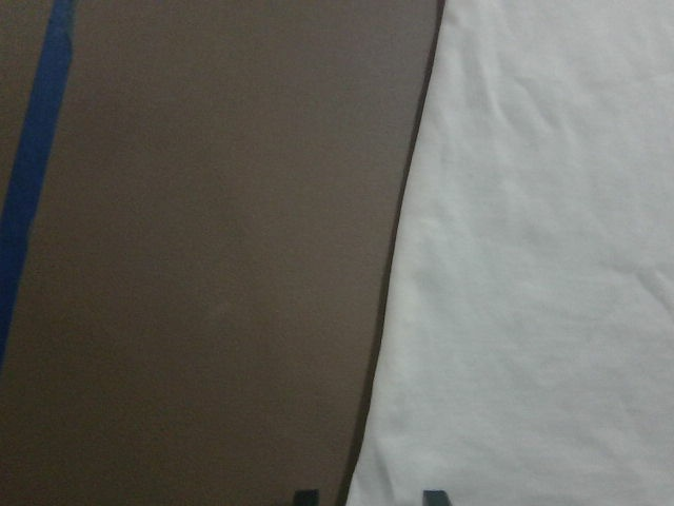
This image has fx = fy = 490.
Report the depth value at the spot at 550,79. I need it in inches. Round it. 8 inches
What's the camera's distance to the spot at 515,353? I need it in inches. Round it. 7 inches
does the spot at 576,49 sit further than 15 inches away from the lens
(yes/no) no
